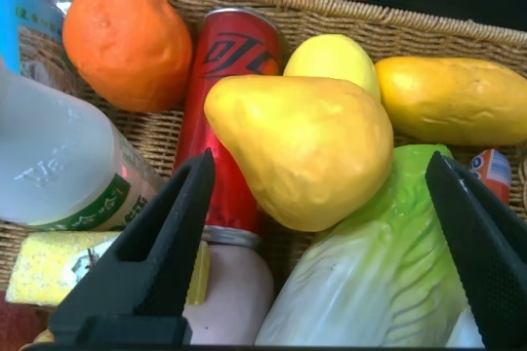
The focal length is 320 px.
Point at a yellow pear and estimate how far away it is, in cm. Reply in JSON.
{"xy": [302, 127], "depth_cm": 12.7}
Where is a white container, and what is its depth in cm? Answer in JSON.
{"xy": [71, 180], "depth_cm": 10.6}
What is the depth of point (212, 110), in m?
0.141
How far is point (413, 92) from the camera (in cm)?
20.1
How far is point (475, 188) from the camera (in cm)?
10.4
